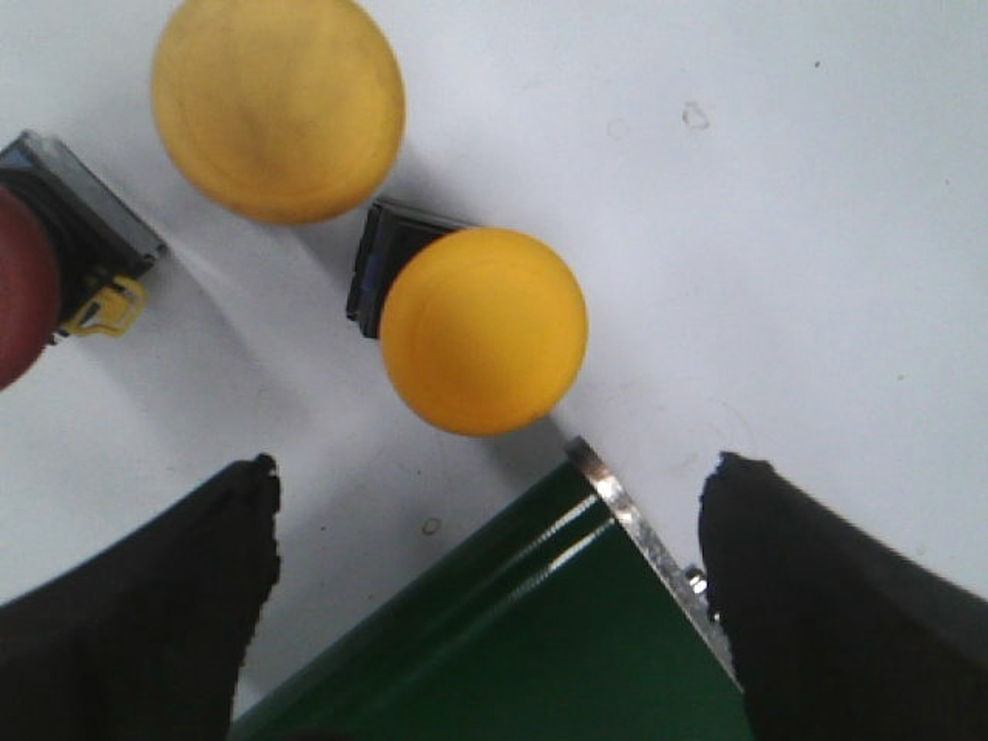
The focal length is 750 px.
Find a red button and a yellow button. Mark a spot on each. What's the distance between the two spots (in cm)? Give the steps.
Red button: pixel (28, 266), depth ≈ 11.3 cm
Yellow button: pixel (485, 328), depth ≈ 13.4 cm
Difference across the image ≈ 6.8 cm
Depth difference = 13.4 - 11.3 = 2.1 cm
Total distance = √(difference across the image² + depth difference²) = √(6.8² + 2.1²) = 7.1 cm
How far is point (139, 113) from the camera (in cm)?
18.0
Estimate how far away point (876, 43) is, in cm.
22.5
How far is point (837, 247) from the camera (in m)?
0.238
